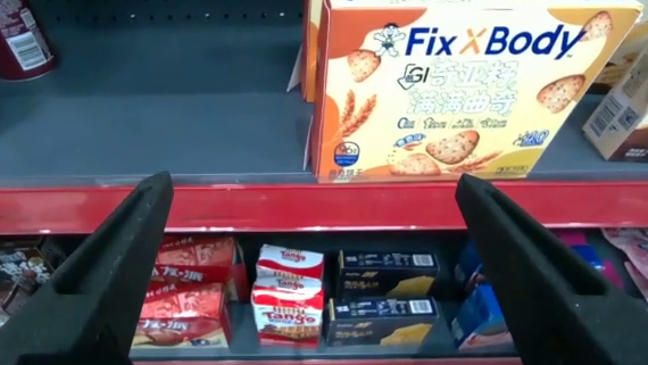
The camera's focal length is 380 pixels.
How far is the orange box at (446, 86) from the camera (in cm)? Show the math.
True span ≈ 17.7 cm
Edge pixels: (317, 86), (588, 86)
Span in the image = 588 - 317 = 271 px
Depth = focal length · true span / span in the image = 380 · 17.7 / 271 = 24.8 cm
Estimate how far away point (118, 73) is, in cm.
42.9
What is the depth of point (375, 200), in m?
0.322
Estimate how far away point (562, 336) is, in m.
0.074
